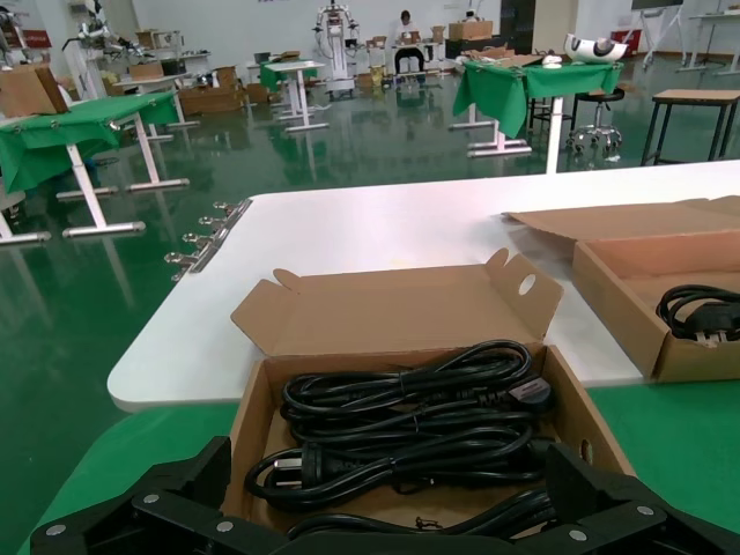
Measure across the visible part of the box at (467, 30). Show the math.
Physical size ≈ 50.3 cm
Endpoints: (449, 30), (493, 30)
Apparent size = 493 - 449 = 44 px
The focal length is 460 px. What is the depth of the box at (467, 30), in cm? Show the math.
Distance = focal length × physical size / apparent size = 460 × 50.3 / 44 = 525.9 cm
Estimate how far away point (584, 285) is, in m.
0.51
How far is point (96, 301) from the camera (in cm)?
237.4
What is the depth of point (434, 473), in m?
0.31
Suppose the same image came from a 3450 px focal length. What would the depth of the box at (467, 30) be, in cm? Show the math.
Distance = focal length × physical size / apparent size = 3450 × 50.3 / 44 = 3944.0 cm
